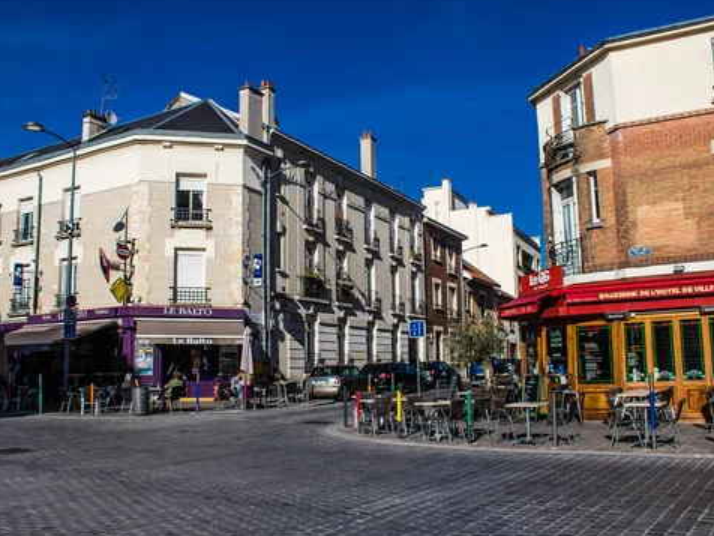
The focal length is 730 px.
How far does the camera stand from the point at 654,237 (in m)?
16.1

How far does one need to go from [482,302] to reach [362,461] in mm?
40741

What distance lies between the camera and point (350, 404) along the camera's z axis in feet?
77.1

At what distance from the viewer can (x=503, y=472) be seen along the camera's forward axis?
9595mm

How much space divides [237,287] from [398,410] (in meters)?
13.9

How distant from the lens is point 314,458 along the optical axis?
441 inches

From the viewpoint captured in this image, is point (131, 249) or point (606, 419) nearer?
point (606, 419)

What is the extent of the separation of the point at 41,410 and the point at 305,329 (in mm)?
11697

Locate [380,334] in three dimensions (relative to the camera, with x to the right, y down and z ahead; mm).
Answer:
(1164, 3316, 36709)

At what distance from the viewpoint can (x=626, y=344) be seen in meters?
15.8

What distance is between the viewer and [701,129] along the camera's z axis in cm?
1601

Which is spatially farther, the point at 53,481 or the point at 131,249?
the point at 131,249

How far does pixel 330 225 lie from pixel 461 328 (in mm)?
7522

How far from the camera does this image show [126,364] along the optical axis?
84.2ft

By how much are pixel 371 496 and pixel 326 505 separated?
2.25ft

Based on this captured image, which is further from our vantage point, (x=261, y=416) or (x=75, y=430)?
(x=261, y=416)

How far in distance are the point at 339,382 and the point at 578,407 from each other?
12271mm

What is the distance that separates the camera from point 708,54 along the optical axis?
1618 centimetres

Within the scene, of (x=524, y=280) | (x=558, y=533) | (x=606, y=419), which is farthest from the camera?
(x=524, y=280)

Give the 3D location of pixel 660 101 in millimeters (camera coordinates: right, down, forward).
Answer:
(6840, -3750, 16499)

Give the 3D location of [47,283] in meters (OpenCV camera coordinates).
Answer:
(-12.54, 0.61, 29.46)

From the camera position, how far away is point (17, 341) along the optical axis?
25223 millimetres

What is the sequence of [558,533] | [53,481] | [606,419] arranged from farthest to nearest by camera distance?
1. [606,419]
2. [53,481]
3. [558,533]
